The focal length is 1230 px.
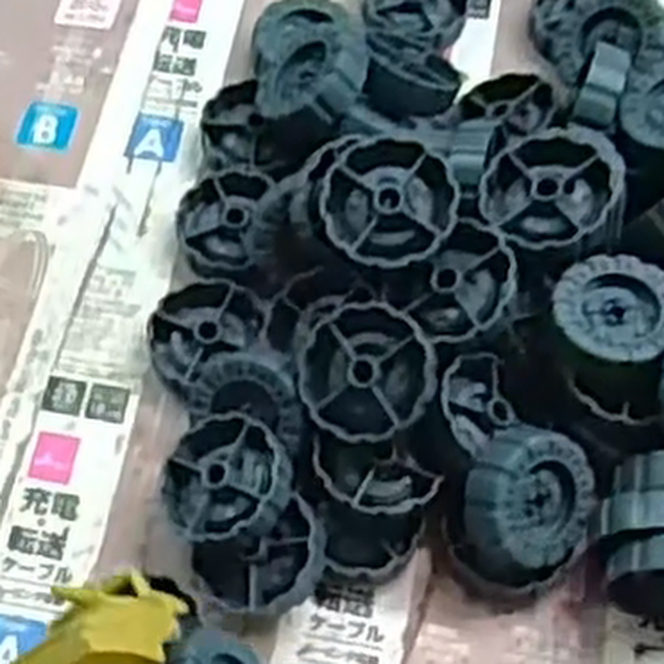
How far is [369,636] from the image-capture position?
360 millimetres

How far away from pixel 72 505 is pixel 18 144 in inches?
5.63

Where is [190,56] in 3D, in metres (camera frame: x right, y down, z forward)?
(-0.053, -0.102, 0.465)

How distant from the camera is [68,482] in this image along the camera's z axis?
380 mm

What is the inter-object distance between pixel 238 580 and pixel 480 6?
246 millimetres

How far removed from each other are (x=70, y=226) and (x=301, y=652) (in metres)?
0.171

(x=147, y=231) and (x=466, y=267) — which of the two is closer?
(x=466, y=267)

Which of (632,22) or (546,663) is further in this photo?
(632,22)

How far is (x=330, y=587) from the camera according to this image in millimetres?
366

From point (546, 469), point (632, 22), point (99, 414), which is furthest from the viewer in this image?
point (632, 22)

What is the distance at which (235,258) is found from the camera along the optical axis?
411 millimetres

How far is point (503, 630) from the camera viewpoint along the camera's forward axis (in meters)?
0.363

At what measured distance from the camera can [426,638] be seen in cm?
36.1

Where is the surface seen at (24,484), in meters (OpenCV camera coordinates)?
(-0.097, 0.048, 0.378)

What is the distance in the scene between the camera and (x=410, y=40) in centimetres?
46.1

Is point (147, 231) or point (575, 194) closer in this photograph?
point (575, 194)

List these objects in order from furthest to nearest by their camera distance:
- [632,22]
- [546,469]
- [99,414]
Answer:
[632,22] → [99,414] → [546,469]

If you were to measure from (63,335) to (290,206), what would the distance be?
89 mm

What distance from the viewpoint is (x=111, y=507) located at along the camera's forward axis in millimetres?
377

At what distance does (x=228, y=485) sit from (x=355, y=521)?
41 mm

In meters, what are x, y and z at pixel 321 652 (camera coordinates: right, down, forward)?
(-0.003, 0.095, 0.357)

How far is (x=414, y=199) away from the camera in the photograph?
0.369 meters

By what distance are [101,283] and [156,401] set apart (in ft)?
0.166
